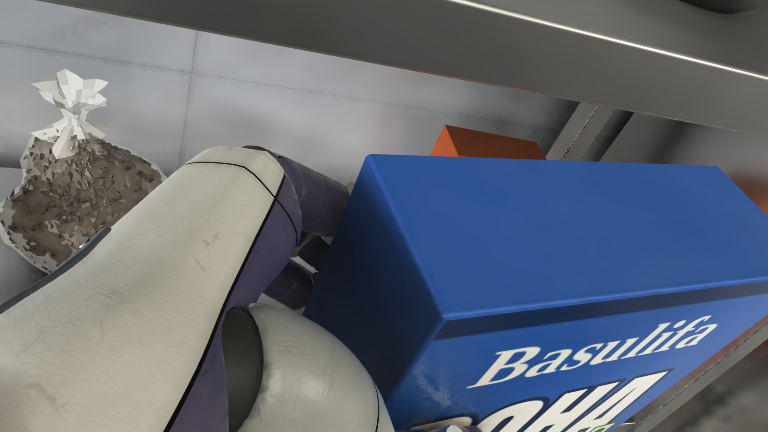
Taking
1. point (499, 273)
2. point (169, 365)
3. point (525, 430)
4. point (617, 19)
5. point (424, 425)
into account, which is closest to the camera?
point (169, 365)

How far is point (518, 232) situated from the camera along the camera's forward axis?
0.453 ft

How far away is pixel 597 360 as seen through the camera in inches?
6.49

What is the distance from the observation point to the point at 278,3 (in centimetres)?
20.4

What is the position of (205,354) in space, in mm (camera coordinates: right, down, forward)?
(-27, 21, 86)

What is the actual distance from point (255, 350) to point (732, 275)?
132 millimetres

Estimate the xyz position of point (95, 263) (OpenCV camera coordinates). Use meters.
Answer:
(-0.047, 0.008, 0.093)

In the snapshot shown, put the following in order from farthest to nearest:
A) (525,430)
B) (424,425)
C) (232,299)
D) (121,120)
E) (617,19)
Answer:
(121,120)
(617,19)
(525,430)
(424,425)
(232,299)

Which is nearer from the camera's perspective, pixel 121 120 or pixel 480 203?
pixel 480 203

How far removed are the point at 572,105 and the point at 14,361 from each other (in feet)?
2.638

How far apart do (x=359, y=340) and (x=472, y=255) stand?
1.57 inches

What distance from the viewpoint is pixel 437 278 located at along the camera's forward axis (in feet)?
0.387

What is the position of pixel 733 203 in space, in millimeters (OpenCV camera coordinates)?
(115, -4, 187)

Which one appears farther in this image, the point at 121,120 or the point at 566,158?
the point at 566,158

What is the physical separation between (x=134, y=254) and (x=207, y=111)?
1.967 ft

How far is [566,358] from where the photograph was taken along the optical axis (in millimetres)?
154

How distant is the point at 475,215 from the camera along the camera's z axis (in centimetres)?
13.7

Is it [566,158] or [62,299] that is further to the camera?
[566,158]

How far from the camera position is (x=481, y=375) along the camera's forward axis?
0.466 ft

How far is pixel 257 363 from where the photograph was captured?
96 mm

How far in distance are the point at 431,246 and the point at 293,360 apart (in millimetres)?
41

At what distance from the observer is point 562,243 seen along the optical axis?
141 millimetres

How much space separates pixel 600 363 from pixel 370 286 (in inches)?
3.04
